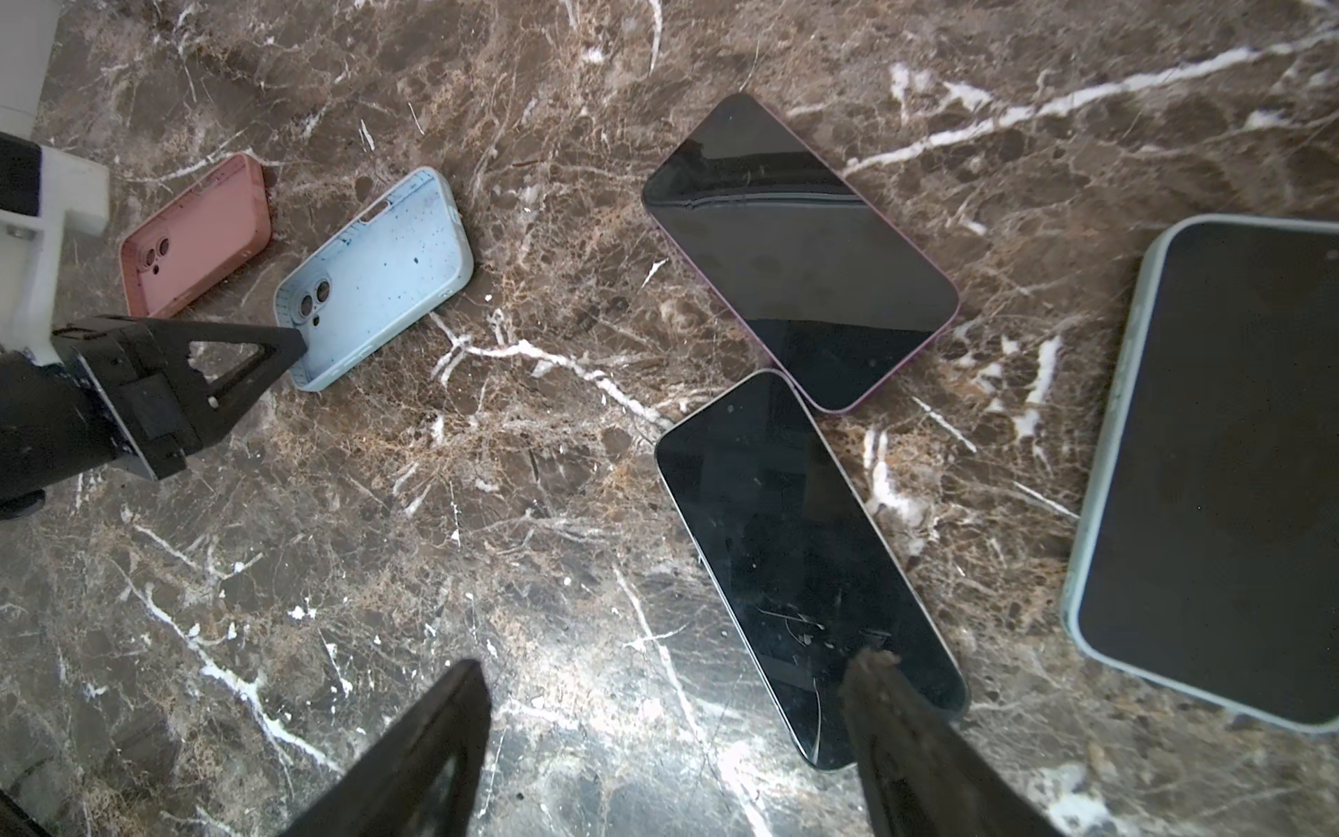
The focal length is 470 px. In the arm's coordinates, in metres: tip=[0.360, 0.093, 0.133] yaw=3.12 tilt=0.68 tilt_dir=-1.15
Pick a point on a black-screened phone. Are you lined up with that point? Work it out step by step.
Black-screened phone: pixel (804, 552)
Going straight down, the gripper lands at: (749, 578)
Offset right in the picture ≈ 0.023 m
Offset up in the picture ≈ 0.010 m
Picture right, in the arm's axes = (cos(yaw), sin(yaw)) = (cos(3.12), sin(3.12)) = (-1.000, 0.022)
Picture up, in the arm's axes = (-sin(yaw), cos(yaw)) = (-0.022, -1.000)
Move = offset right × picture right + offset up × picture up = 0.023 × (-1.000, 0.022) + 0.010 × (-0.022, -1.000) = (-0.023, -0.009) m
New position = tip + move = (0.360, 0.093) + (-0.023, -0.009) = (0.337, 0.084) m
Length of the move = √((-0.023)² + (-0.009)²) = 0.025 m
Lined up (within 0.02 m)? 0.025 ≥ 0.02, so no
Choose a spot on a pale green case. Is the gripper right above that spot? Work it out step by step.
Pale green case: pixel (1218, 464)
Going straight down, the gripper lands at: (749, 578)
Offset right in the picture ≈ 0.158 m
Offset up in the picture ≈ 0.042 m
Picture right, in the arm's axes = (cos(yaw), sin(yaw)) = (cos(3.12), sin(3.12)) = (-1.000, 0.022)
Picture up, in the arm's axes = (-sin(yaw), cos(yaw)) = (-0.022, -1.000)
Move = offset right × picture right + offset up × picture up = 0.158 × (-1.000, 0.022) + 0.042 × (-0.022, -1.000) = (-0.159, -0.039) m
New position = tip + move = (0.360, 0.093) + (-0.159, -0.039) = (0.201, 0.054) m
Length of the move = √((-0.159)² + (-0.039)²) = 0.164 m
Lined up (within 0.02 m)? 0.164 ≥ 0.02, so no
